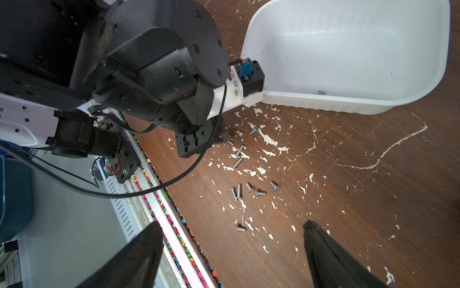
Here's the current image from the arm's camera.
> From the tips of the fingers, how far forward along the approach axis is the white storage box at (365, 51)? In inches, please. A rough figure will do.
About 9 inches
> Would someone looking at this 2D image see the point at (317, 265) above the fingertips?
No
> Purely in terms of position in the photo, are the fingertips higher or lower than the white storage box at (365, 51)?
Lower
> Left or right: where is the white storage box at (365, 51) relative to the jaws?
Right
